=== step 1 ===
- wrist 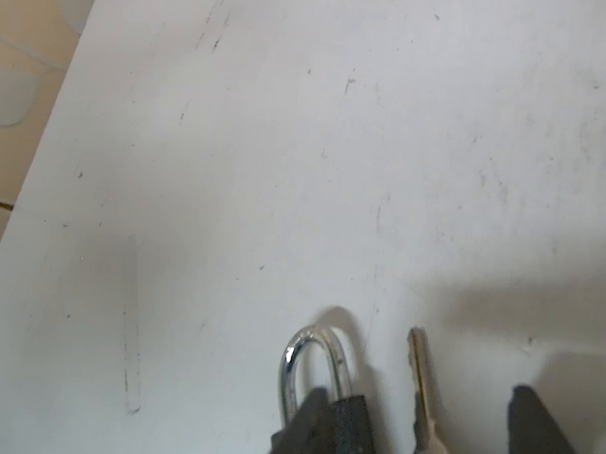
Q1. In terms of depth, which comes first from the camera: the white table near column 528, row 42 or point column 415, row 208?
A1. The white table near column 528, row 42.

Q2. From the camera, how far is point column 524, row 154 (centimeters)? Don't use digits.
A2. Eleven centimetres.

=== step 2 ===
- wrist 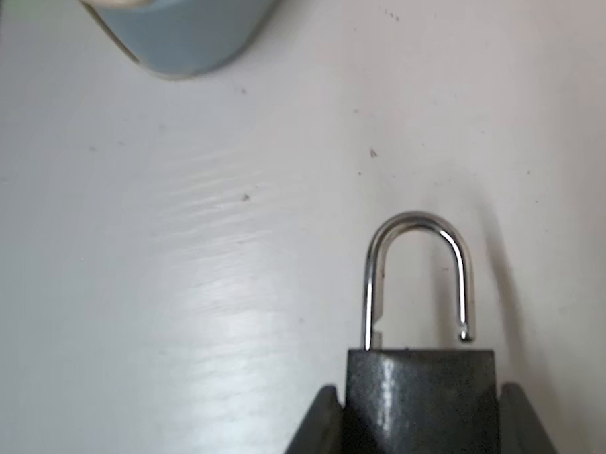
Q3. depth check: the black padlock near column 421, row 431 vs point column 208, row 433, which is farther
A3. Point column 208, row 433.

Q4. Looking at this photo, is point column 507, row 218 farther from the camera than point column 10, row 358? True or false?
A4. False.

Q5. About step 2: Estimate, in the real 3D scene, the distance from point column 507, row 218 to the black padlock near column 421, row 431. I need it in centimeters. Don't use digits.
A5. Seven centimetres.

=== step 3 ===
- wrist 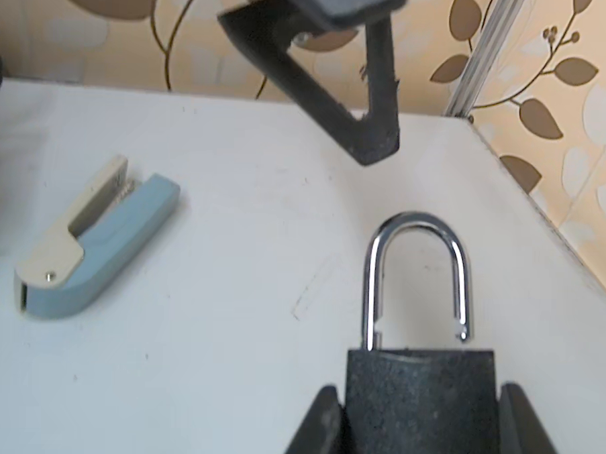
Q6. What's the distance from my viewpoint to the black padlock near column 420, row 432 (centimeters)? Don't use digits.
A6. Nine centimetres.

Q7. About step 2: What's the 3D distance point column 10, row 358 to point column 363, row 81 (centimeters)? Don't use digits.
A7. Thirteen centimetres.

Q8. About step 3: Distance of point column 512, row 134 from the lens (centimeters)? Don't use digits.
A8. Seventy-seven centimetres.

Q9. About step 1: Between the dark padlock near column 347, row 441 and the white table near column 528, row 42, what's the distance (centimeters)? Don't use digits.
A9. Eleven centimetres.

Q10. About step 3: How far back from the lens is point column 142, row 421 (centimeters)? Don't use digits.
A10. Thirty-eight centimetres.

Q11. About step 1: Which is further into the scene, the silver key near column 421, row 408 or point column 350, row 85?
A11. Point column 350, row 85.

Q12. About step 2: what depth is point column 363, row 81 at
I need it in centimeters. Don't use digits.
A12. Sixteen centimetres.

